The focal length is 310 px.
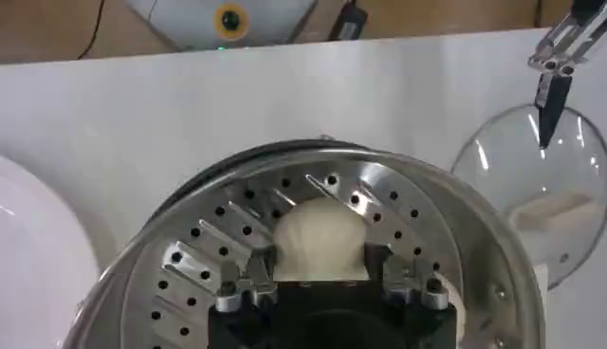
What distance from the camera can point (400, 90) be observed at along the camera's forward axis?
15.82 inches

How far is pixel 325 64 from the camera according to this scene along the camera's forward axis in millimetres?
378

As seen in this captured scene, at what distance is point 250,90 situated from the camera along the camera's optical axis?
14.29 inches

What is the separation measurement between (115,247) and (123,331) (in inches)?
6.66

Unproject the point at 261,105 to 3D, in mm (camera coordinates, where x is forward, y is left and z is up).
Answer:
(368, 53, 87)

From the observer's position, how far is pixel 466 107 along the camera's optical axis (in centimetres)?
42.4

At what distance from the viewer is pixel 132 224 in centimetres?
35.5

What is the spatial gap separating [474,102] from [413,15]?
0.88m

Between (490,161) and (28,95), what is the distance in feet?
1.86

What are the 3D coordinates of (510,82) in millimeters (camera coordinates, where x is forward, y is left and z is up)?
(432, -290, 136)

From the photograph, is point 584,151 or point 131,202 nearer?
point 131,202

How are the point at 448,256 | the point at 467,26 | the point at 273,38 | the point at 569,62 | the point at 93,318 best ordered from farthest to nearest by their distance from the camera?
the point at 467,26, the point at 273,38, the point at 448,256, the point at 569,62, the point at 93,318

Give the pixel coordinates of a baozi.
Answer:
(318, 237)

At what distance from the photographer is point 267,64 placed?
1.192 feet

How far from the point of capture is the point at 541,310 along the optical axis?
202 millimetres

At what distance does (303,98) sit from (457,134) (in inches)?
8.70

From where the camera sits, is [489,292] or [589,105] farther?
[589,105]

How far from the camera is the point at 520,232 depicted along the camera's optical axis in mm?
451
